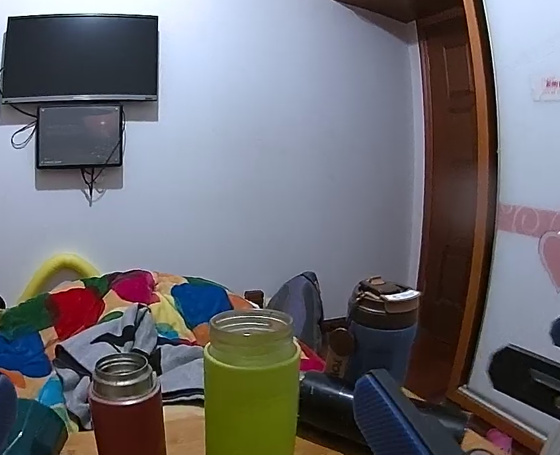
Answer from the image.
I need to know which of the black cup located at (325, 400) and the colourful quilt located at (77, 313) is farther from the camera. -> The colourful quilt
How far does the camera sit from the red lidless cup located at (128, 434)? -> 27.2 centimetres
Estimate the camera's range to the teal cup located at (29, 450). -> 25.7 centimetres
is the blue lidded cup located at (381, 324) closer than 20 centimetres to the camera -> No
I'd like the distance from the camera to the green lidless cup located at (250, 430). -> 22.8 centimetres
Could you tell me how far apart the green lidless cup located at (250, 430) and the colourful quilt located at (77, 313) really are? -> 77.8 centimetres
